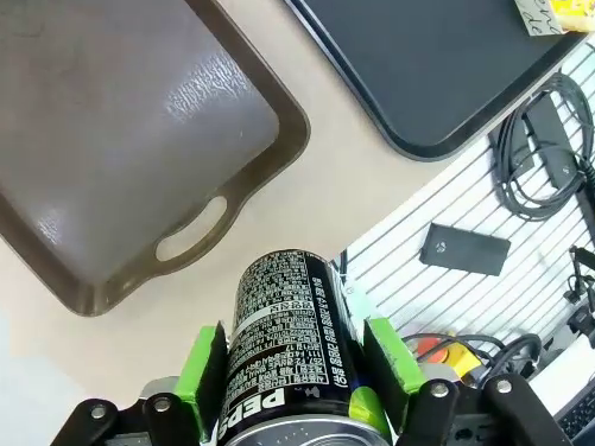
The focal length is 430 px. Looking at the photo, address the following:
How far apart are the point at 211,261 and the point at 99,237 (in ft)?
0.37

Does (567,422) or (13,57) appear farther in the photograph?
(567,422)

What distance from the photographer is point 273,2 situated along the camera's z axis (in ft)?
1.12

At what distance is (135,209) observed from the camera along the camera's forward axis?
374 millimetres

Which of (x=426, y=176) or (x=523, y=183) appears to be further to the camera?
(x=523, y=183)

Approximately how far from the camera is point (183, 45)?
337 millimetres

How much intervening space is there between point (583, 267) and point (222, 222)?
592 mm

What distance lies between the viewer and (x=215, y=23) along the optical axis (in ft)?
1.09

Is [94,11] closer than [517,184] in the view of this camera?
Yes

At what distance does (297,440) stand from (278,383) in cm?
1.6

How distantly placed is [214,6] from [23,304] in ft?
1.15

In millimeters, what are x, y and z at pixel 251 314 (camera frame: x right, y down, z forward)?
(-15, 31, 140)

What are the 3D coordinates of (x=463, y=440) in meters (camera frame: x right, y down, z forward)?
(0.042, 0.054, 0.092)

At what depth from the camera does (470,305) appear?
0.67 metres

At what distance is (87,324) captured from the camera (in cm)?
40.3

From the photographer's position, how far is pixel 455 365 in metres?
0.61

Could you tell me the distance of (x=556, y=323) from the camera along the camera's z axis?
2.436ft
